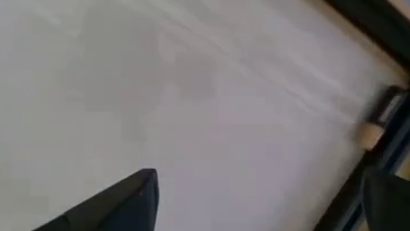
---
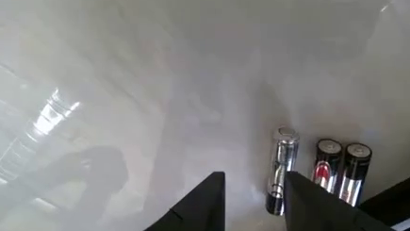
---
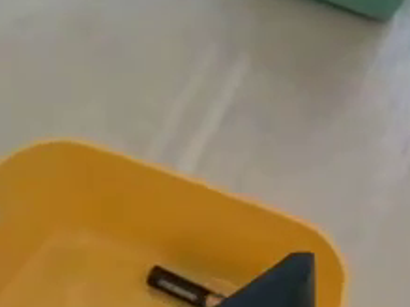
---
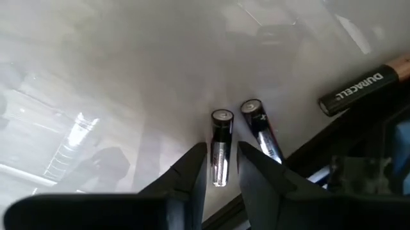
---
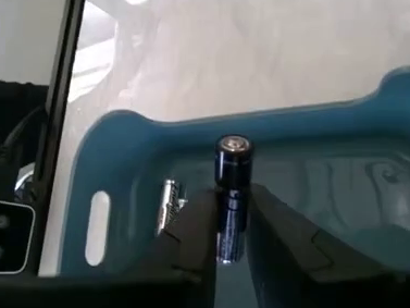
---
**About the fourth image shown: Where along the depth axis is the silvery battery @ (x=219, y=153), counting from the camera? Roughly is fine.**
0.11 m.

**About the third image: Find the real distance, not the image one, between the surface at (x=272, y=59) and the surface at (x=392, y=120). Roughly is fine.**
0.09 m.

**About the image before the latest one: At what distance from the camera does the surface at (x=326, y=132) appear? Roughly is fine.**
0.11 m.

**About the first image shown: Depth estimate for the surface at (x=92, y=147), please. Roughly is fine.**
0.23 m.

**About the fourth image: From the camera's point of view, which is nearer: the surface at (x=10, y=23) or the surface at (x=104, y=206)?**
The surface at (x=104, y=206).

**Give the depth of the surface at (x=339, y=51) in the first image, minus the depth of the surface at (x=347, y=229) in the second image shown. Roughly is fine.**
0.19 m.

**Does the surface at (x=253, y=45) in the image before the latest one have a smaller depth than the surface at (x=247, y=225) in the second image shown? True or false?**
True.

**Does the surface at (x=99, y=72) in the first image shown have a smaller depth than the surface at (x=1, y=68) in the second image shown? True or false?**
False.

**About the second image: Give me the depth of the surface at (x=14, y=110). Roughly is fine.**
0.13 m.

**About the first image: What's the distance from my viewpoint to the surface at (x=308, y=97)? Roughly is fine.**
0.25 m.

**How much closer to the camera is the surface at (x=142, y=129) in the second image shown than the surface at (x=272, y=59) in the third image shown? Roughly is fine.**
0.29 m.

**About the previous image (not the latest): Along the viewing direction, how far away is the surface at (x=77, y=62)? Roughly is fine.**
0.08 m.

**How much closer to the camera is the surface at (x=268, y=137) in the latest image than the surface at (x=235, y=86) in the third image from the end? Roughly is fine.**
0.23 m.

